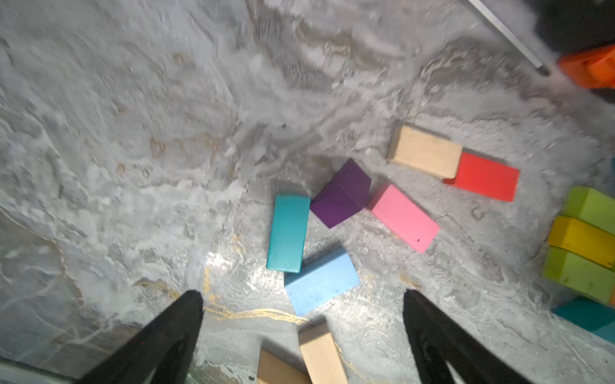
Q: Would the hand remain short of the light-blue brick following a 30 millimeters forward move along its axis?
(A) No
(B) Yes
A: (B)
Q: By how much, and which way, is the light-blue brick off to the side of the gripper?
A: Right by 16 millimeters.
